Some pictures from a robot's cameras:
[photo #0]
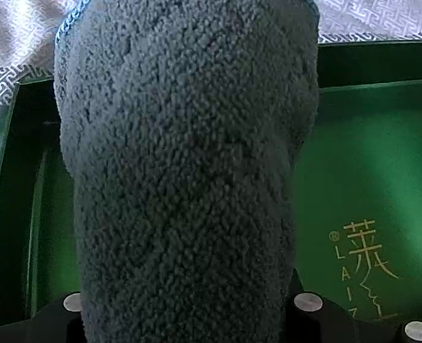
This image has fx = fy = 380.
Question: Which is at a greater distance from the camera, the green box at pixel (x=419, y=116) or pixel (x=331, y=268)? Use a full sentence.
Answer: Between the green box at pixel (x=419, y=116) and pixel (x=331, y=268), the one lying at greater depth is the green box at pixel (x=419, y=116).

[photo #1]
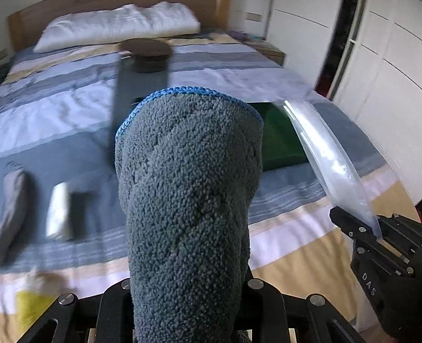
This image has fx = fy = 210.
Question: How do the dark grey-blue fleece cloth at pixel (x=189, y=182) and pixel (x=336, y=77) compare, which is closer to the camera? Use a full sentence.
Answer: Between the dark grey-blue fleece cloth at pixel (x=189, y=182) and pixel (x=336, y=77), the one that comes first in depth is the dark grey-blue fleece cloth at pixel (x=189, y=182).

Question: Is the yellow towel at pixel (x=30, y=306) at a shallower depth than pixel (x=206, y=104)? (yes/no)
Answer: no

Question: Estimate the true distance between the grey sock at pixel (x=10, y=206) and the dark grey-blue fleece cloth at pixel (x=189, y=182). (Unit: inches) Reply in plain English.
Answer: Straight-line distance, the grey sock at pixel (x=10, y=206) to the dark grey-blue fleece cloth at pixel (x=189, y=182): 15.1 in.

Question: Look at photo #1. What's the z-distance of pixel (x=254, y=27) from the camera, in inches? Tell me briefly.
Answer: The camera sees pixel (x=254, y=27) at a depth of 69.0 in.

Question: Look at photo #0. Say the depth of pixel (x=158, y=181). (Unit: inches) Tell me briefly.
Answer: Measured from the camera, pixel (x=158, y=181) is 2.4 in away.

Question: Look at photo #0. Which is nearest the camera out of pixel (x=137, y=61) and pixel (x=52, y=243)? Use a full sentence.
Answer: Looking at pixel (x=137, y=61) and pixel (x=52, y=243), what sits nearer the lens is pixel (x=137, y=61).

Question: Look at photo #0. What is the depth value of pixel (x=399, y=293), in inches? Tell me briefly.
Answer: Pixel (x=399, y=293) sits 5.5 in from the camera.

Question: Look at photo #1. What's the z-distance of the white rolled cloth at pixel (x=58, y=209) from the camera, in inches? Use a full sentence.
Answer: From the lens, the white rolled cloth at pixel (x=58, y=209) is about 10.0 in away.

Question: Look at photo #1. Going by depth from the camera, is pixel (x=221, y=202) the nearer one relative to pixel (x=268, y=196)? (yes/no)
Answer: yes

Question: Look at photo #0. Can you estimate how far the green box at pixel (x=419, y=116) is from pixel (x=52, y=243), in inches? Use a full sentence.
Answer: Pixel (x=52, y=243) and the green box at pixel (x=419, y=116) are 7.5 in apart.

